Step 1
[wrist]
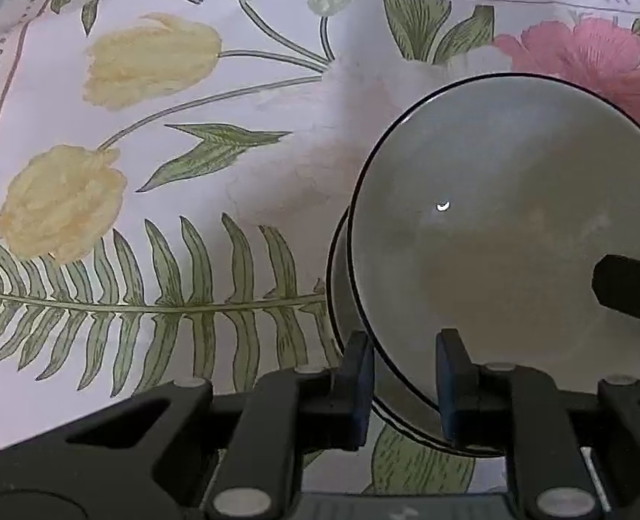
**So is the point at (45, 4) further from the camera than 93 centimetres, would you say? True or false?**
false

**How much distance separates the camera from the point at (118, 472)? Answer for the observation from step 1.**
6.9 centimetres

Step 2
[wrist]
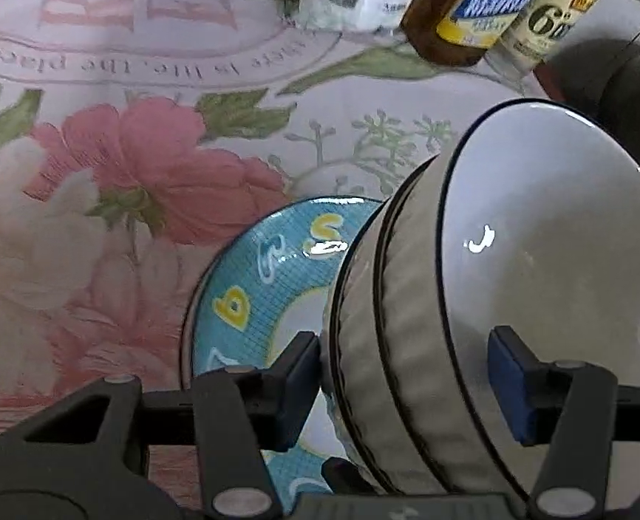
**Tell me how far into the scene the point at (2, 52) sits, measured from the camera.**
31.3 centimetres

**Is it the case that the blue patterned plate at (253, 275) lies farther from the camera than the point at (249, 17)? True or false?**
false

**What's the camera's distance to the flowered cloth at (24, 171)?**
28.9 centimetres

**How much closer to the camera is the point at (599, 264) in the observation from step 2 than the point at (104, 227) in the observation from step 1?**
13.7 centimetres

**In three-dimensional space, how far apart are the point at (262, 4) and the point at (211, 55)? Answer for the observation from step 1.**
5.4 centimetres

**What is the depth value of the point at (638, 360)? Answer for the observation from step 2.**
15.5 centimetres

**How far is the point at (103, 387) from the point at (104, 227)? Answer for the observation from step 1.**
9.1 centimetres

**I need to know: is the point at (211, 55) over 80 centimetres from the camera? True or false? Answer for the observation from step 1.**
false

